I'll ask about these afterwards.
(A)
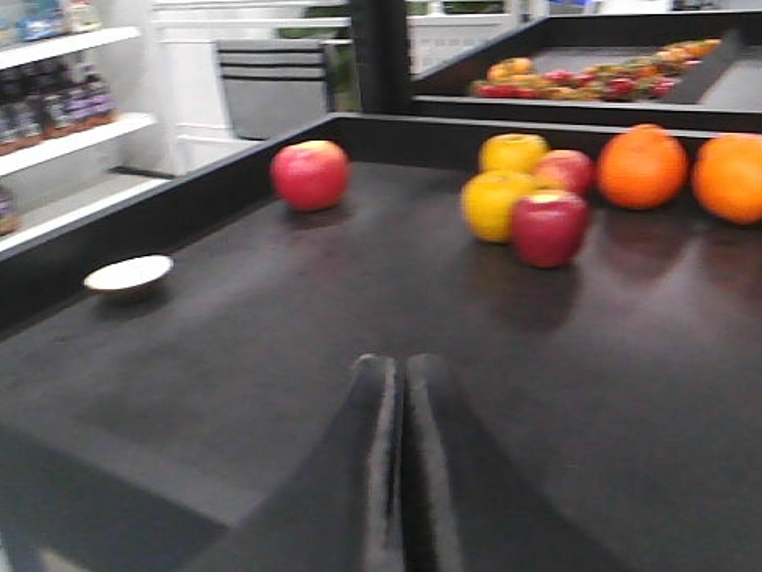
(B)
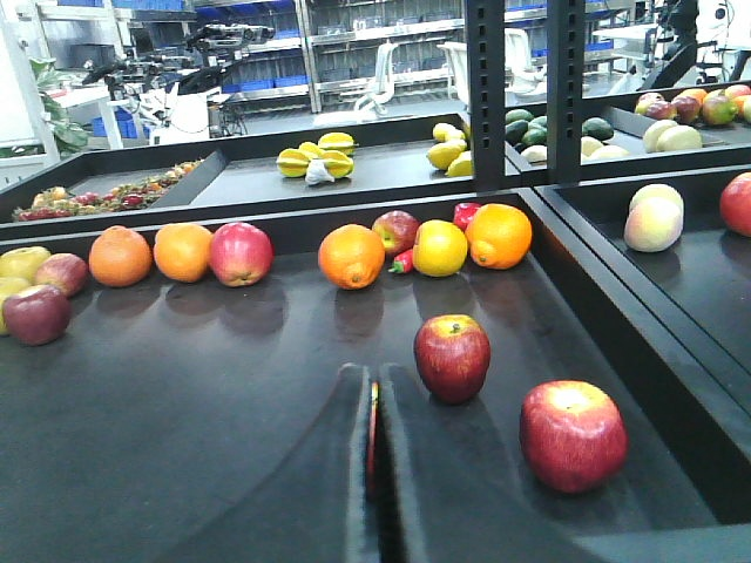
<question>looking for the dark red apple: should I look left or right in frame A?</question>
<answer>right</answer>
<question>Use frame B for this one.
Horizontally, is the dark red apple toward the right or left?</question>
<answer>left</answer>
